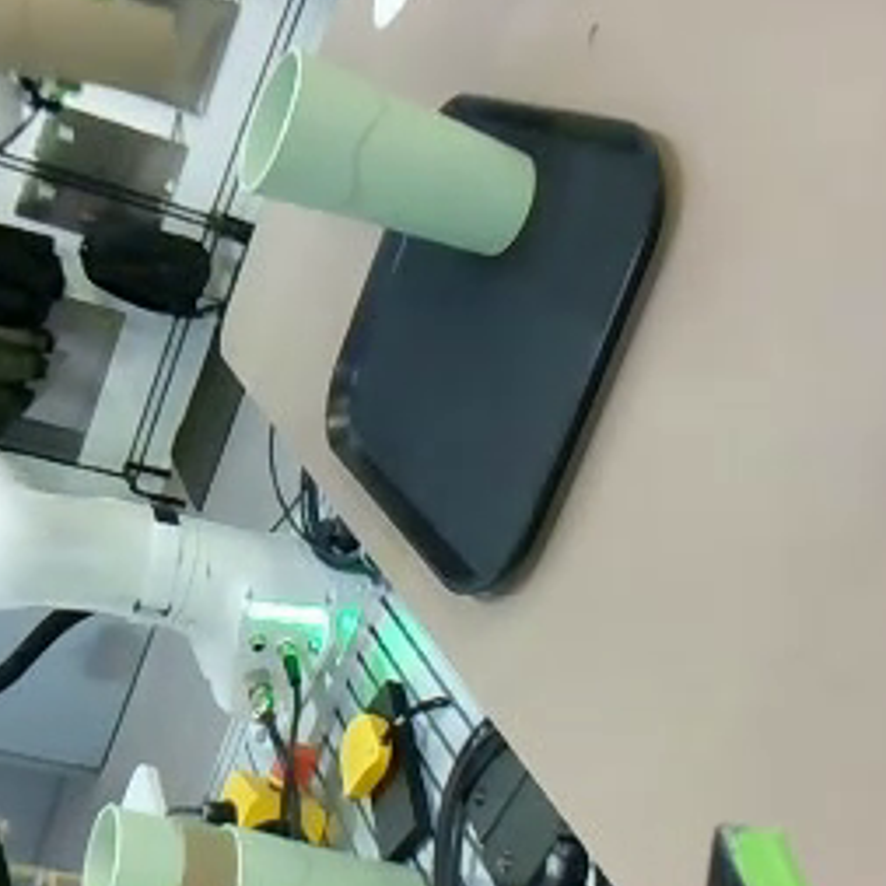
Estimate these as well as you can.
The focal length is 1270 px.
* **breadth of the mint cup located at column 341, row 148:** 7.0 centimetres.
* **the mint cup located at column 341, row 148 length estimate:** 17.3 centimetres.
